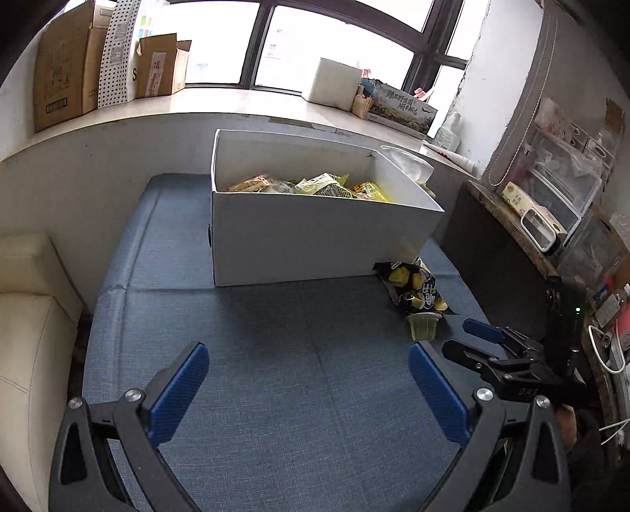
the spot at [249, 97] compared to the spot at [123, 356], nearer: The spot at [123, 356]
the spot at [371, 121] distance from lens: 70.2cm
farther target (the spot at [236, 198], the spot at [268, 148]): The spot at [268, 148]
